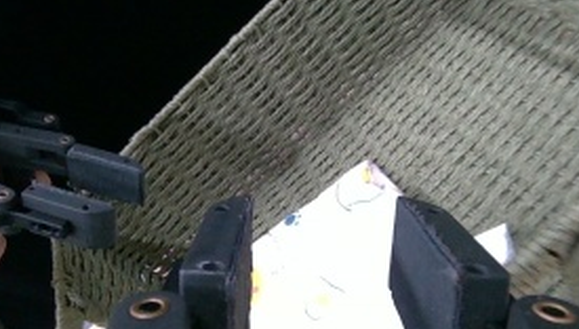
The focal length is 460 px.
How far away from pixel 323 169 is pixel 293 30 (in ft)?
0.362

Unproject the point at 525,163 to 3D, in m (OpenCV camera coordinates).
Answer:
(0.145, 0.000, 0.285)

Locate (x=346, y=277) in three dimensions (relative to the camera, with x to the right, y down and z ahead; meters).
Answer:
(0.036, 0.072, 0.290)

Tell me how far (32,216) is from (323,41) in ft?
0.806

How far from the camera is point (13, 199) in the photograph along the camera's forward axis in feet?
0.617

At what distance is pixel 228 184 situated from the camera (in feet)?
1.280

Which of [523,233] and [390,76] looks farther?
[390,76]

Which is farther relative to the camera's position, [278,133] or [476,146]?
[278,133]

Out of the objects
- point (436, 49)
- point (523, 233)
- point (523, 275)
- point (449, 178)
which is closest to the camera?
point (523, 275)

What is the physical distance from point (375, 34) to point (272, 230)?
17.7cm

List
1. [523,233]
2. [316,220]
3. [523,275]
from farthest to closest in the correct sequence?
[316,220], [523,233], [523,275]

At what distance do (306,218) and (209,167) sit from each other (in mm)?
92

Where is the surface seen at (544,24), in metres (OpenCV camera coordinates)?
(0.181, -0.099, 0.336)

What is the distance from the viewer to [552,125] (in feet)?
0.949

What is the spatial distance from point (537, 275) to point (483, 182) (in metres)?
0.156

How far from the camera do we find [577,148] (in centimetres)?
27.2

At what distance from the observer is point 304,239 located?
33.1 centimetres

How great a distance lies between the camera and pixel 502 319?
71 mm

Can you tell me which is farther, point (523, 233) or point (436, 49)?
point (436, 49)

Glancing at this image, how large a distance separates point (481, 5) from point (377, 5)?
0.087 metres

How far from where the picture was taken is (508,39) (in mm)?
346

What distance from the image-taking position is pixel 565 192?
0.262 meters

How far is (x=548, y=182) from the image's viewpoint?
270 mm
